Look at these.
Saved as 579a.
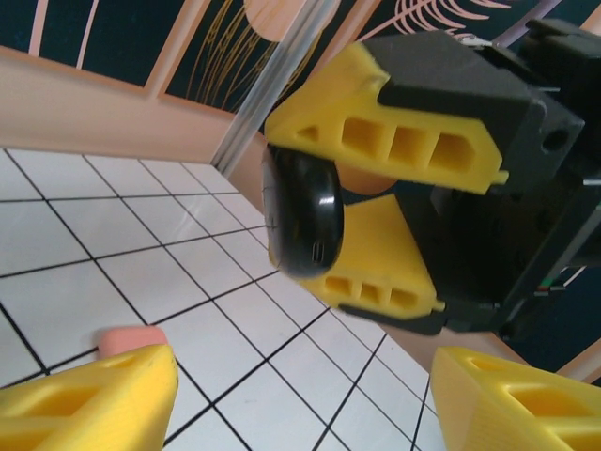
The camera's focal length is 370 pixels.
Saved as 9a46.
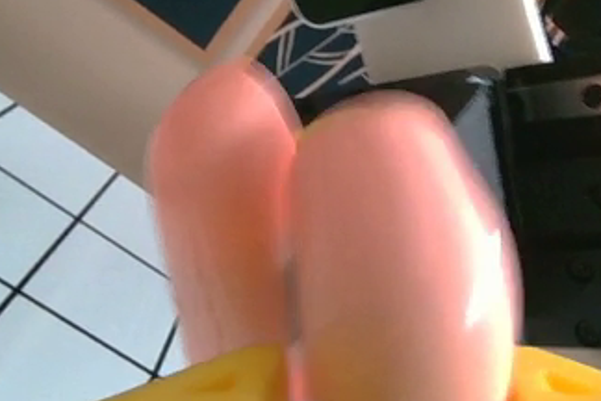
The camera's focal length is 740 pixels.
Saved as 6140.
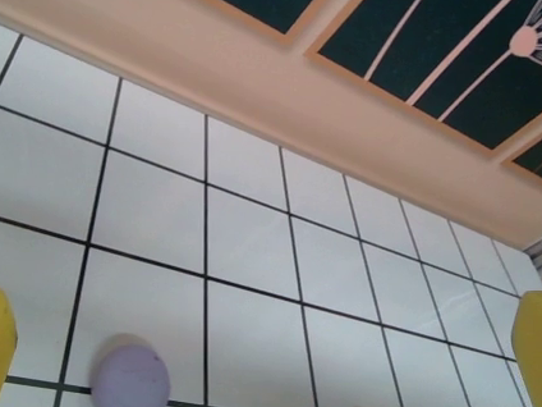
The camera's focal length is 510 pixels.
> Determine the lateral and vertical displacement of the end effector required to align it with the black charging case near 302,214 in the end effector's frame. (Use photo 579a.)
0 millimeters left, 31 millimeters up
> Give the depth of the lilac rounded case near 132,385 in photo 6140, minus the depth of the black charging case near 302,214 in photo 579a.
205 millimeters
